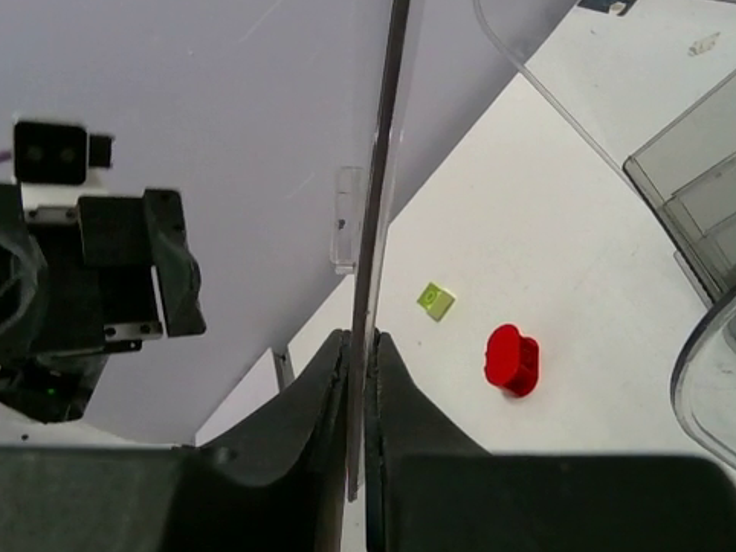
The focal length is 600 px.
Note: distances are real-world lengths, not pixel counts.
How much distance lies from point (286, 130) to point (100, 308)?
22.35 inches

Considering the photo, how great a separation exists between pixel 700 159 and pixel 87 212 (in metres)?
0.380

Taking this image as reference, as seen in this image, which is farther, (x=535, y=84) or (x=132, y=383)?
(x=132, y=383)

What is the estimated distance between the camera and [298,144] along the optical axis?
2.836 ft

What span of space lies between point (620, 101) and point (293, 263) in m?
0.529

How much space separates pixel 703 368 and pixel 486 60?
58.3 centimetres

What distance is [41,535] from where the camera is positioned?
0.032 meters

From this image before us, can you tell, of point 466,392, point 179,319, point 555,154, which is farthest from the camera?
point 555,154

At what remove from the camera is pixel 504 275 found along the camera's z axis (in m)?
0.659

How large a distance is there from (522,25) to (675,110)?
13.87 inches

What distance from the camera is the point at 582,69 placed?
73.6cm

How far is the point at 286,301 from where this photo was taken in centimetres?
98.5

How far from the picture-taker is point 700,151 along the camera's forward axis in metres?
0.376

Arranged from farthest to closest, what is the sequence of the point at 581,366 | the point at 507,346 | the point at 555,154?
1. the point at 555,154
2. the point at 507,346
3. the point at 581,366

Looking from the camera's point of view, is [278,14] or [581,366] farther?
[278,14]

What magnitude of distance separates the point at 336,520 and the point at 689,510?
8.3cm

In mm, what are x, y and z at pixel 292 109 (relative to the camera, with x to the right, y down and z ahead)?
(-105, -233, 838)

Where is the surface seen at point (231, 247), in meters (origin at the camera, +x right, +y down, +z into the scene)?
(-0.207, -0.043, 0.915)

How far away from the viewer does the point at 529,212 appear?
679mm

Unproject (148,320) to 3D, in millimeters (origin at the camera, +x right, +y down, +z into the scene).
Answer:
(-128, 26, 354)

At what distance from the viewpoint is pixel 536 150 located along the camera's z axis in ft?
2.382

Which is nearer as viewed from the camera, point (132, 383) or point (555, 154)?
point (555, 154)

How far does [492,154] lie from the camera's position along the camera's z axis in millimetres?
794
